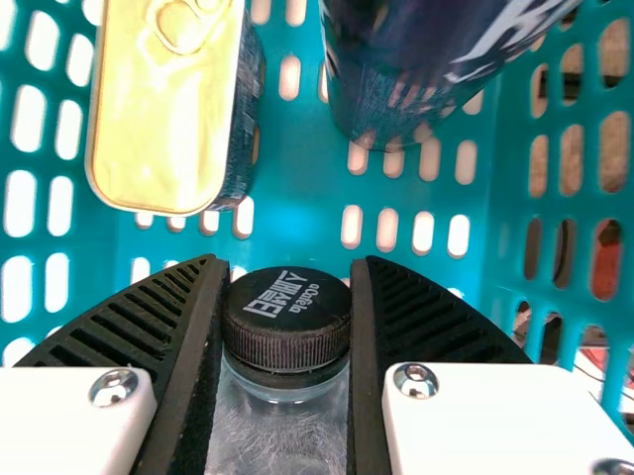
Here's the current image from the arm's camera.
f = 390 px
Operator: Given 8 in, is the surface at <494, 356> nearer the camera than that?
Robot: yes
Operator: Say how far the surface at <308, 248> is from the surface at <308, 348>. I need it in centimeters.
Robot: 9.8 cm
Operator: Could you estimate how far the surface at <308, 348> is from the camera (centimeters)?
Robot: 10.1 cm
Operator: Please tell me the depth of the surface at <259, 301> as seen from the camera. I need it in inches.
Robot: 4.5 in
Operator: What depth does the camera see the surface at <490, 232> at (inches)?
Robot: 7.4 in
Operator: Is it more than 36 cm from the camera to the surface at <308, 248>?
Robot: no
